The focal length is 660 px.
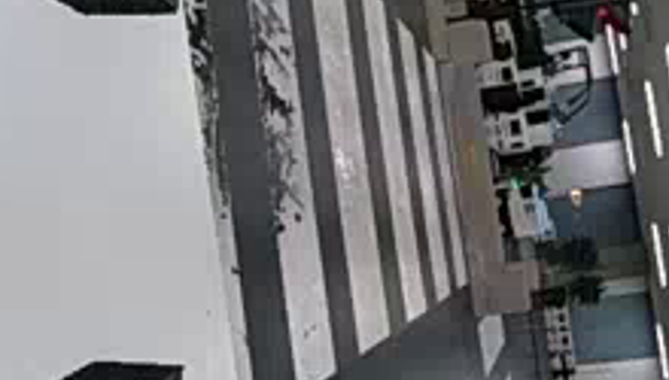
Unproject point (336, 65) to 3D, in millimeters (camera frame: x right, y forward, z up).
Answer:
(18, 3548, 665)

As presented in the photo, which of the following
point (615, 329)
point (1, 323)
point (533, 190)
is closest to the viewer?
point (1, 323)

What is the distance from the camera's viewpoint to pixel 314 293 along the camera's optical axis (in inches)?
110.92

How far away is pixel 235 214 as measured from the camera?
90.03 inches

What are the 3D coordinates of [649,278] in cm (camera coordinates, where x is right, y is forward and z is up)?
(676.1, 1344.4, -190.6)

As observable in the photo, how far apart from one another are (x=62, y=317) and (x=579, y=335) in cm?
1485.1

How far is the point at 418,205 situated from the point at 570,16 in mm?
2913

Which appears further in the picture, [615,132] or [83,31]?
[615,132]

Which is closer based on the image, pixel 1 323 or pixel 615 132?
pixel 1 323

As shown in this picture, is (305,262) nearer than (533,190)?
Yes

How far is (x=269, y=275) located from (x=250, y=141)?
49.4cm

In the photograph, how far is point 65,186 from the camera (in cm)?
48.4

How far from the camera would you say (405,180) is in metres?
4.627

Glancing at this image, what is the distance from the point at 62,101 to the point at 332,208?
106.25 inches

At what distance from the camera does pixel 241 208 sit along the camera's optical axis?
2.341 meters

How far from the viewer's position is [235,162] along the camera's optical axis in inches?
92.21

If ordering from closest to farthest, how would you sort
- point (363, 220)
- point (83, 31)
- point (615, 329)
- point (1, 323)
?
point (1, 323), point (83, 31), point (363, 220), point (615, 329)

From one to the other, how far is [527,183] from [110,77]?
9.133 m

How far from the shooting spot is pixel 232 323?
2.165 metres

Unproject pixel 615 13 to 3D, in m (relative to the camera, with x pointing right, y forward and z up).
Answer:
(2.699, 6.028, 1.701)

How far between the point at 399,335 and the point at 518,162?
698.4cm

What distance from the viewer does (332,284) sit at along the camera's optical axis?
3030mm

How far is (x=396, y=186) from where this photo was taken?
14.310ft
